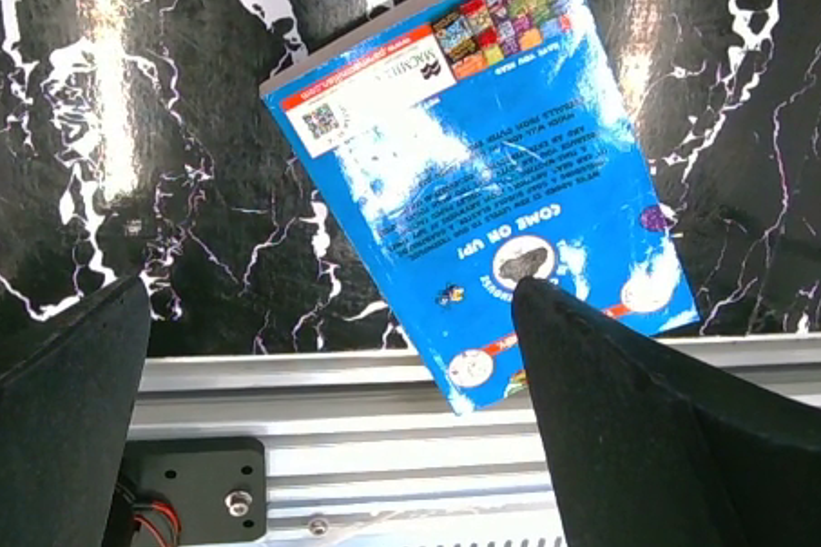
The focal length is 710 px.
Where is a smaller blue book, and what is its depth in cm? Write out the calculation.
Pixel: (459, 131)
Opposite edges: (366, 264), (628, 116)
Size in the image = sqrt((628 - 366)**2 + (264 - 116)**2) = 301 px
True size ~ 12.8 cm
Depth = focal length * true size / size in the image = 710 * 12.8 / 301 = 30.2 cm
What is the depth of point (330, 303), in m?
0.352
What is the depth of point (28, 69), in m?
0.289
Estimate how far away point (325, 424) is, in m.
0.383
